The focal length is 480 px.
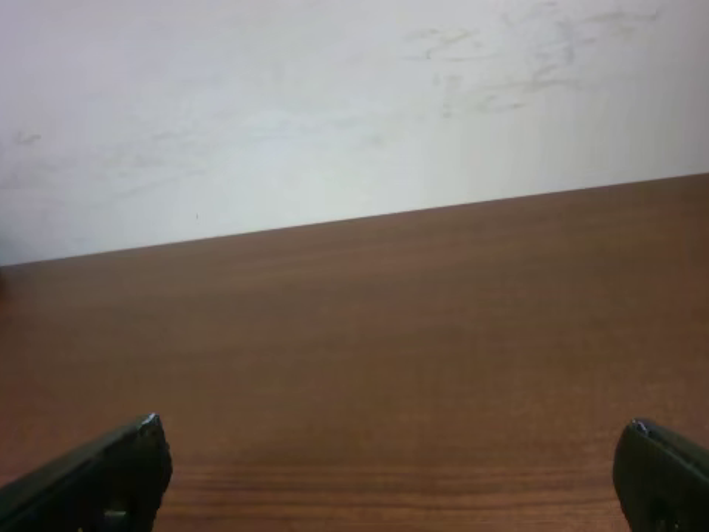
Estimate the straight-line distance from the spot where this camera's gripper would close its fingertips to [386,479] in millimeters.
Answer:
217

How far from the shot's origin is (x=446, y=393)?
33.8 centimetres

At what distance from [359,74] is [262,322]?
307 mm

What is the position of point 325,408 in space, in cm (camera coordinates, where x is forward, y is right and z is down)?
(35.3, -2.0, 10.4)

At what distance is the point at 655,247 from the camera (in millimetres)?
436

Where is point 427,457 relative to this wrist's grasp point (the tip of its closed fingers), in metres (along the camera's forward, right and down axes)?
(0.201, 0.039, 0.085)

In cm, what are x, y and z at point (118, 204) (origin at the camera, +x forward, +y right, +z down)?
(68.4, -32.3, -8.5)

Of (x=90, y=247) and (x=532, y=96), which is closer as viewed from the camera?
(x=532, y=96)

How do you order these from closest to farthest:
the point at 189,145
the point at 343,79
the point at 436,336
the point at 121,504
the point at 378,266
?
the point at 121,504 < the point at 436,336 < the point at 378,266 < the point at 343,79 < the point at 189,145

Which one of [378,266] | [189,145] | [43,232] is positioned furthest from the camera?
[43,232]

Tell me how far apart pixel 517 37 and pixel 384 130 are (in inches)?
7.18

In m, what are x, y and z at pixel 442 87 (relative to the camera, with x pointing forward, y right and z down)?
(0.554, 0.104, -0.209)

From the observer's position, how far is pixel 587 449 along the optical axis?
0.894 ft

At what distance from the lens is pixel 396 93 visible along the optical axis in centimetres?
56.3

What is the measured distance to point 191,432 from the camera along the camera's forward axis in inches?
14.33

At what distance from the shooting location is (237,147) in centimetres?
62.1

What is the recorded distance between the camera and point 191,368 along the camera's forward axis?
43.3 cm

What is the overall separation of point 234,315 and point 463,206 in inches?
12.31

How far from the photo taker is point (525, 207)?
569 mm

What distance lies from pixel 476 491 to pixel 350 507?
0.073m

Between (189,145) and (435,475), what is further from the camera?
(189,145)

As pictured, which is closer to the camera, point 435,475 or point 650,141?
point 435,475

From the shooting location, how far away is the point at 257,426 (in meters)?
0.354

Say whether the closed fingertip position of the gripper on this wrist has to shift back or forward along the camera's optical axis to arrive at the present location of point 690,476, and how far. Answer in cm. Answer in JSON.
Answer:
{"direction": "back", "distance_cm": 2.6}

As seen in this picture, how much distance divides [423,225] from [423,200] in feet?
0.168

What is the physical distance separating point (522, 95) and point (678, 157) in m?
0.209

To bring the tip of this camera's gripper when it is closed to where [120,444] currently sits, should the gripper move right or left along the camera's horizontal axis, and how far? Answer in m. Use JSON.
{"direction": "left", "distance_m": 0.046}
